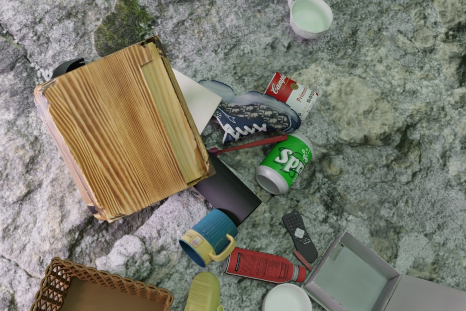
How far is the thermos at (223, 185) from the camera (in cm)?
104.2
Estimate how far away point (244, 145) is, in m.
1.072
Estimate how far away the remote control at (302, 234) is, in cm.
107.0
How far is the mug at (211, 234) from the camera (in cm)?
99.1
